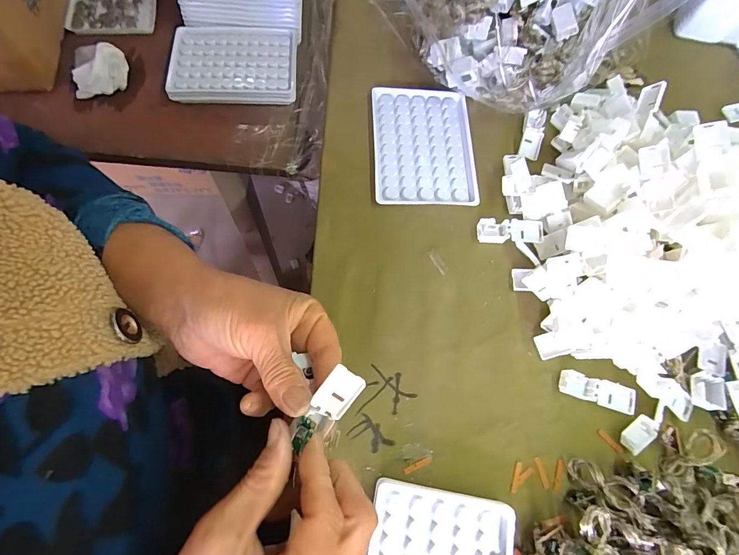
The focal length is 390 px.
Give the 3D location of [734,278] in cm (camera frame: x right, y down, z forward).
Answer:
(27.6, 0.1, 29.3)

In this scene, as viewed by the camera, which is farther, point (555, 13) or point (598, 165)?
point (555, 13)

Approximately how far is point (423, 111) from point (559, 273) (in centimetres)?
20.1

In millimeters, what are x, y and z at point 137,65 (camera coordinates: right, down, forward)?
(-251, -230, 420)

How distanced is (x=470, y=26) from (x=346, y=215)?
206mm

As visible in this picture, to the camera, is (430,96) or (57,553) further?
(430,96)

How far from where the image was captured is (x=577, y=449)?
0.296 m

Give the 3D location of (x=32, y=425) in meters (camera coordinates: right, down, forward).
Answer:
(-0.175, 0.077, 0.201)

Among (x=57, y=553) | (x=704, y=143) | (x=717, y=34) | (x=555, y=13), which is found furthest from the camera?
(x=717, y=34)

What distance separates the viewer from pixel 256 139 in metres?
0.405

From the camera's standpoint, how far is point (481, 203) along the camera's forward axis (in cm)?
35.2

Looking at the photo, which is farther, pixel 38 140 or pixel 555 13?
pixel 555 13

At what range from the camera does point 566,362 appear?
309 millimetres

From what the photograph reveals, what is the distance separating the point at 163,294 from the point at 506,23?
1.239ft

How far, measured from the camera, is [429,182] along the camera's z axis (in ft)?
1.167

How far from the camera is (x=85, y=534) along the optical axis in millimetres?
204

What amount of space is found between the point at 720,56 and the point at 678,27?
60mm

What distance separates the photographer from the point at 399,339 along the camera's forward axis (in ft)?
1.014

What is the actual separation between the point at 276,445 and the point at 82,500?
0.366 ft

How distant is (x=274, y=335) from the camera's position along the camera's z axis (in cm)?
22.7

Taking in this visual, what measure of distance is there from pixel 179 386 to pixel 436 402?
0.232 m

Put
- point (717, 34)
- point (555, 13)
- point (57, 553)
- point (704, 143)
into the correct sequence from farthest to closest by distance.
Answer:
point (717, 34), point (555, 13), point (704, 143), point (57, 553)

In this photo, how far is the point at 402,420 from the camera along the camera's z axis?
0.952 feet
